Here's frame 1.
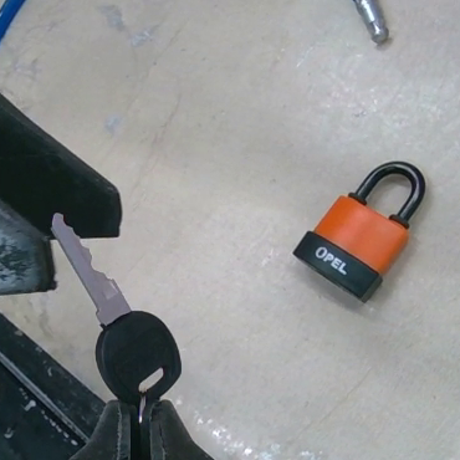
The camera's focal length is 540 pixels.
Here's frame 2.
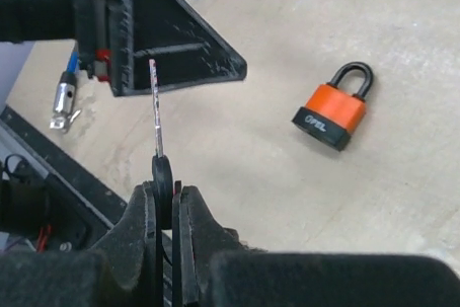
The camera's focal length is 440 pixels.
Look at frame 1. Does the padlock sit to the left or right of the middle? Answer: right
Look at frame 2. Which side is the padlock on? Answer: right
